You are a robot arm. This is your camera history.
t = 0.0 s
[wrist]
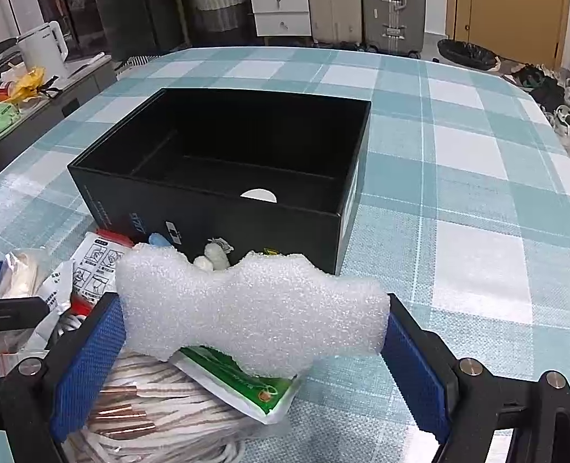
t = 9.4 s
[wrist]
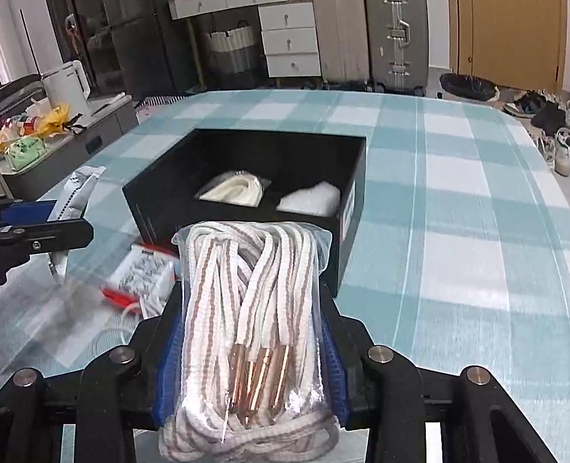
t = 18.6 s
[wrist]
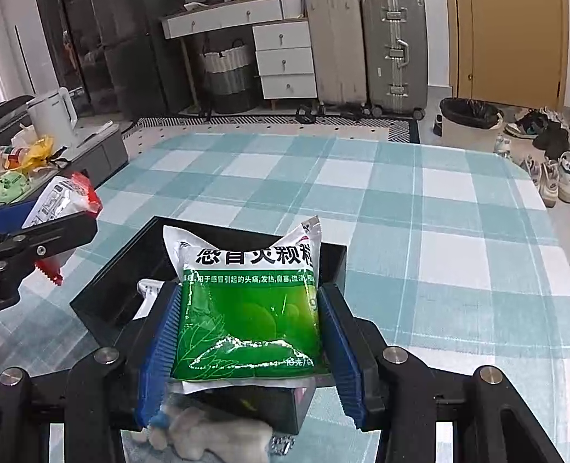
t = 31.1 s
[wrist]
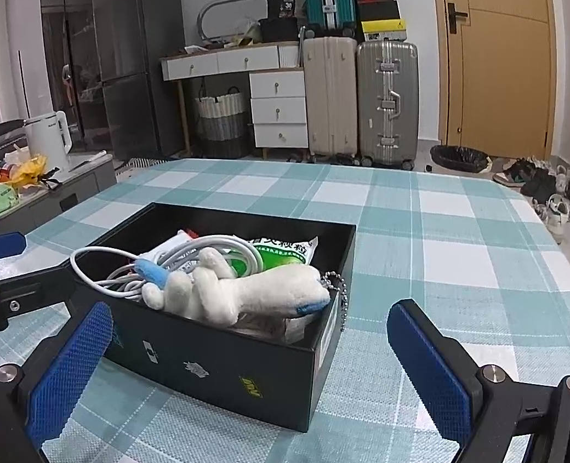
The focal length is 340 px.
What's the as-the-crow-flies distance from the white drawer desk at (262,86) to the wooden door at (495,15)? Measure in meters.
1.683 meters.

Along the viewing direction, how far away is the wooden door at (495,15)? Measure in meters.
1.558 meters.

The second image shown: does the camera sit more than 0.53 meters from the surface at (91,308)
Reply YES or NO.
NO.

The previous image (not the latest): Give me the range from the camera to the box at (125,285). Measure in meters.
0.259 meters.

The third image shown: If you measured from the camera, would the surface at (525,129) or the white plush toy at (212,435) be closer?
The white plush toy at (212,435).

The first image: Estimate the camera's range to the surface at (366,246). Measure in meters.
0.221 meters.

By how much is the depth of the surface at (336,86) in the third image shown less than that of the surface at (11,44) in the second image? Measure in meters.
0.415 meters.

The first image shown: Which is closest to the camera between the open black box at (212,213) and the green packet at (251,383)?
The green packet.

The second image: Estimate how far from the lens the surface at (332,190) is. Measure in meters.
0.300 meters.

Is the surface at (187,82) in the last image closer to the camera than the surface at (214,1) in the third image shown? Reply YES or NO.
NO.

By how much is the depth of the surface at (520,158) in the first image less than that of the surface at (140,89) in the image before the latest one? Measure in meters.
1.835 meters.

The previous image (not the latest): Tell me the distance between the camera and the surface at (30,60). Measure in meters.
2.197 meters.

